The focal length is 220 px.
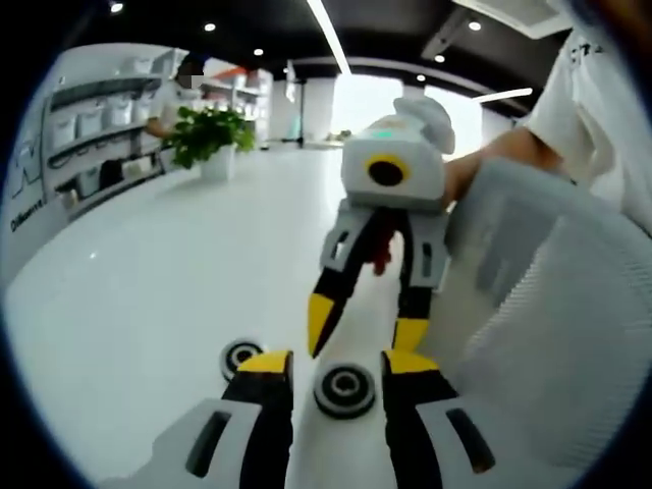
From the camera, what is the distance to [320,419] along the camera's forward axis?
11.7 centimetres

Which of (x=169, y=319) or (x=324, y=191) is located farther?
(x=324, y=191)

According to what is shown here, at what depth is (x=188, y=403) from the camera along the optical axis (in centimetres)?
10.6

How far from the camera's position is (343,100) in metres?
4.058

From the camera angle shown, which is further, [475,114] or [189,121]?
[475,114]

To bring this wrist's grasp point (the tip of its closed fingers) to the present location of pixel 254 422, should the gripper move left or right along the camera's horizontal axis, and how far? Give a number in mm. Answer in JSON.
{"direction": "left", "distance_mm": 28}

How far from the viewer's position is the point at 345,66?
330.6 centimetres

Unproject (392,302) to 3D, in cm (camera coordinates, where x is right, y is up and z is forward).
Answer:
(6.6, -5.7, 22.8)

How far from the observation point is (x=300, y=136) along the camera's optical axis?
74.77 inches

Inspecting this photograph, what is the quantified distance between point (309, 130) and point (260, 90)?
5.069ft

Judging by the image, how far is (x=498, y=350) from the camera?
0.117m

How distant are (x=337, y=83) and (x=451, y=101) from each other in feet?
8.790

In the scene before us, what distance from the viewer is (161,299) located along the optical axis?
194mm

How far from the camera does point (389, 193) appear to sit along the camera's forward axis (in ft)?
0.465

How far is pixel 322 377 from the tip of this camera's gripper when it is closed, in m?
0.035

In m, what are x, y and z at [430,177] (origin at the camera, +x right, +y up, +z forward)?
(0.063, 0.046, 0.124)

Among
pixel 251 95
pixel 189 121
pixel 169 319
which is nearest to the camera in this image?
pixel 169 319

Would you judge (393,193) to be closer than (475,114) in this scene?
Yes

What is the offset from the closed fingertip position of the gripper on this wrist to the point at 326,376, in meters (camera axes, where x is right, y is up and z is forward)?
(-0.008, -0.029, 0.016)

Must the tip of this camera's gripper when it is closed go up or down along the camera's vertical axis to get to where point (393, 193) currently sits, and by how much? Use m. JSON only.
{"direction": "up", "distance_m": 0.097}

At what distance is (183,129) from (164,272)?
0.592m

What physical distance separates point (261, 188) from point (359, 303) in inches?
19.32

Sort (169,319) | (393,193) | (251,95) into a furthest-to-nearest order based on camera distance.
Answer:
(251,95), (169,319), (393,193)

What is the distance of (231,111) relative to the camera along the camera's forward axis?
59.9 cm

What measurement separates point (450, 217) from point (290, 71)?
81.27 inches

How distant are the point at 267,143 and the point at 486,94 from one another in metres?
5.205

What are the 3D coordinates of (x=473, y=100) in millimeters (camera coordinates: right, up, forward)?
(3326, 3535, 3396)
